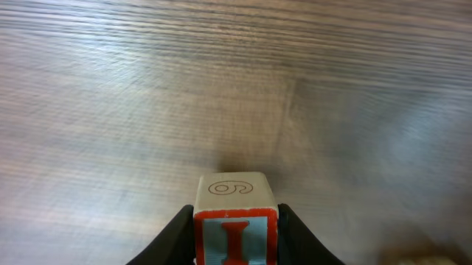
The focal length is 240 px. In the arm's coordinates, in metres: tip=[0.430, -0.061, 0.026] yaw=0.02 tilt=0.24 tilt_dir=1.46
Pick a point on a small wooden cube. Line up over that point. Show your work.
Small wooden cube: pixel (237, 209)
Spot straight below the gripper: (234, 217)
Error right in the picture ≈ 0.000 m
Error up in the picture ≈ 0.011 m
Picture right, in the arm's axes = (cos(yaw), sin(yaw)) = (cos(0.02), sin(0.02)) = (1.000, 0.020)
Picture up, in the arm's axes = (-sin(yaw), cos(yaw)) = (-0.020, 1.000)
Move = error right × picture right + error up × picture up = 0.000 × (1.000, 0.020) + 0.011 × (-0.020, 1.000) = (0.000, 0.011) m
New position = tip + move = (0.430, -0.061) + (0.000, 0.011) = (0.430, -0.050) m
Distance to move = √(0.000² + 0.011²) = 0.011 m
Already lined up (within 0.02 m)? 0.011 < 0.02, so yes
